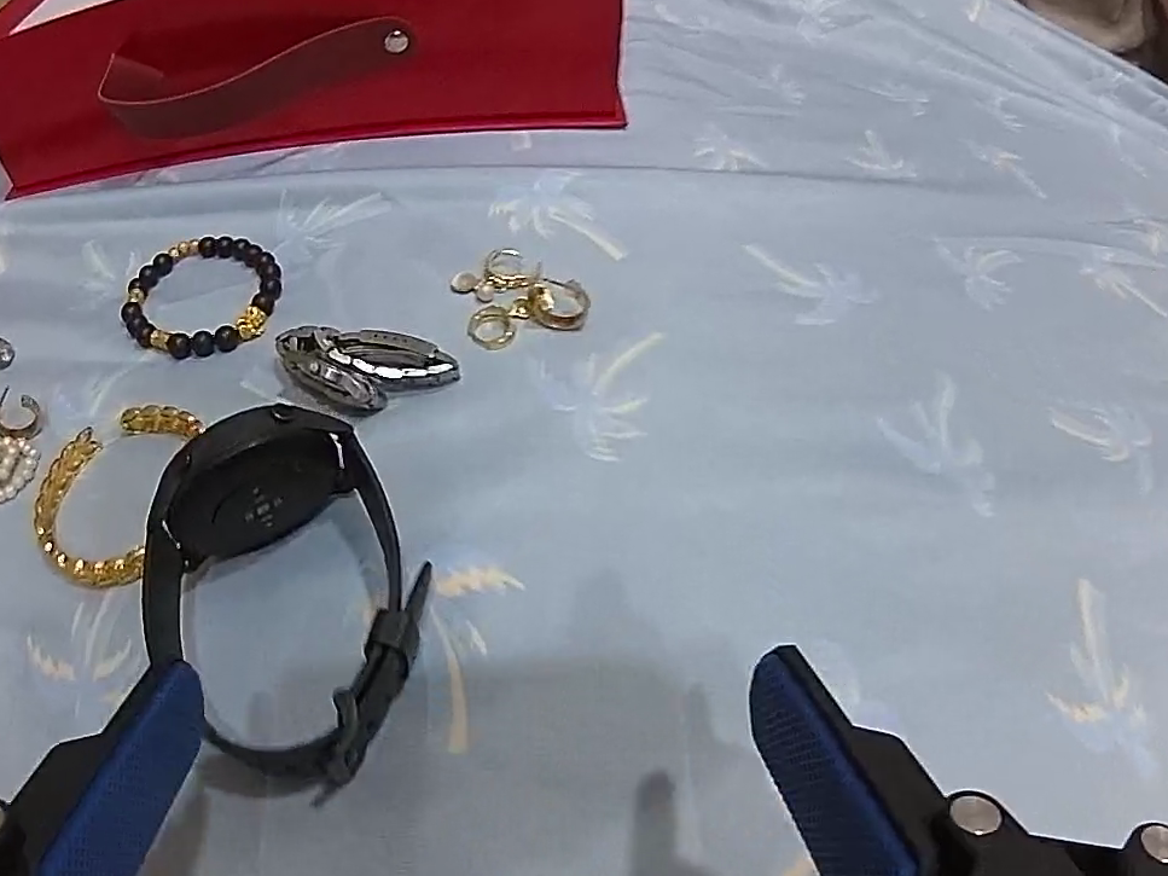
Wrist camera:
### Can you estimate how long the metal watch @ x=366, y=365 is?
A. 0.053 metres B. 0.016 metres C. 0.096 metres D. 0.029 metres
A. 0.053 metres

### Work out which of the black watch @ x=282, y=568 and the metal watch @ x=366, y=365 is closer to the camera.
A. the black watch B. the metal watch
A. the black watch

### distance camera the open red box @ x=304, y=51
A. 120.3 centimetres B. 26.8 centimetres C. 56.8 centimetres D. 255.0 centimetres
B. 26.8 centimetres

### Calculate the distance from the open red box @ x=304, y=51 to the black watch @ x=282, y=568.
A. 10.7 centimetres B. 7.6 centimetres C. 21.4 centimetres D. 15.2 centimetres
C. 21.4 centimetres

